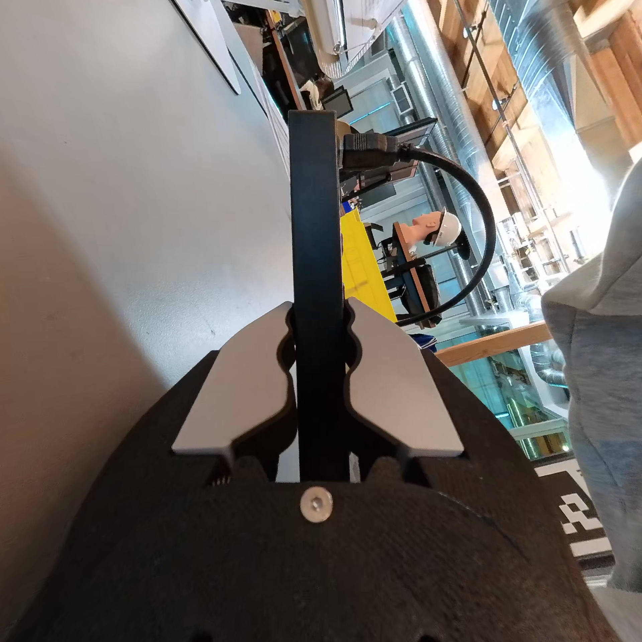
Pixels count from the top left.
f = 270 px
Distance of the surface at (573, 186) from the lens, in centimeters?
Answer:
about 227.8 centimeters
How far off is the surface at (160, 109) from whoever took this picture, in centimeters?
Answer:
about 17.4 centimeters
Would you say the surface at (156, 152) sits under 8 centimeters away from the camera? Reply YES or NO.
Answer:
NO
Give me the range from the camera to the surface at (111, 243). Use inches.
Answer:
about 4.2 inches
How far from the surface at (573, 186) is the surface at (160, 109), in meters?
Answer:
about 3.236 meters
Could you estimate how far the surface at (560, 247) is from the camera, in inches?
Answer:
about 135.7 inches
